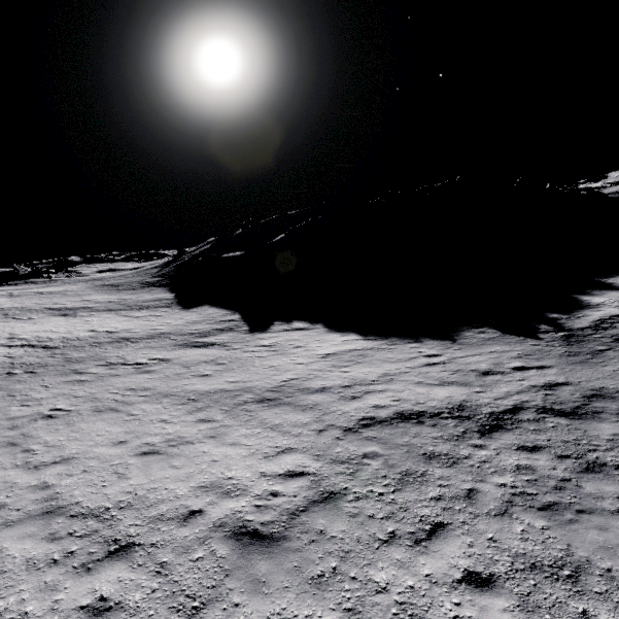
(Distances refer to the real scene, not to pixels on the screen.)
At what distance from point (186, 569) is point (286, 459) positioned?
3395 mm

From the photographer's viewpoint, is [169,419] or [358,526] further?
[169,419]

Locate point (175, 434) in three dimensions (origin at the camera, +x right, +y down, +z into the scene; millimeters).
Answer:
(-4077, 3815, 9826)

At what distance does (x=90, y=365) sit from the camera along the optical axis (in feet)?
54.0

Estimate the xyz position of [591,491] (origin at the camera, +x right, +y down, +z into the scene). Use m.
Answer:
(5.70, 3.72, 6.72)

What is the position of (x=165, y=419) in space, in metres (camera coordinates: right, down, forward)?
(-4.79, 3.69, 10.73)

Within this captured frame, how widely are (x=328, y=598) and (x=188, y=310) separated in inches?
1200

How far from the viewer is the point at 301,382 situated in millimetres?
13201

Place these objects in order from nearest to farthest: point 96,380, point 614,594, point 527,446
point 614,594 < point 527,446 < point 96,380

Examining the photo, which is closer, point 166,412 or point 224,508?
point 224,508

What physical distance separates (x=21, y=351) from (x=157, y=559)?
1947 centimetres

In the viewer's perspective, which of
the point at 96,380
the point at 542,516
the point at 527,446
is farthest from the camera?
the point at 96,380

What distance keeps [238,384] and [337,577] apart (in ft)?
29.0

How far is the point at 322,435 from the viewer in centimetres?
952

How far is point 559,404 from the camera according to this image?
1003 cm

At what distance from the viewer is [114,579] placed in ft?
17.4

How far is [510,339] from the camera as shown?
15528mm

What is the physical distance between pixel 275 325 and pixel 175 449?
580 inches

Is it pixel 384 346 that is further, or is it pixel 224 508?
pixel 384 346

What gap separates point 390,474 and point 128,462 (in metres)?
6.69

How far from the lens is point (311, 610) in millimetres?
4826

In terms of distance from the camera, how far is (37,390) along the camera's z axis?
13.2 meters

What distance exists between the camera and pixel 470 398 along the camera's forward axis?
1094 centimetres
